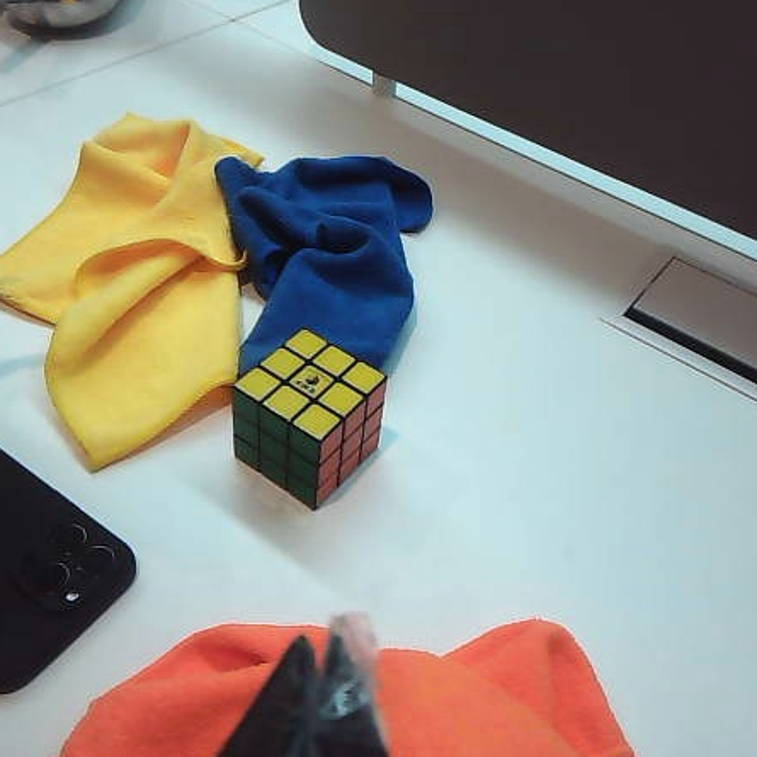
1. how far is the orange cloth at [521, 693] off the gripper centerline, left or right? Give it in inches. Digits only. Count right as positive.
2.3
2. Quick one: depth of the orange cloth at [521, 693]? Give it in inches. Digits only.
12.6
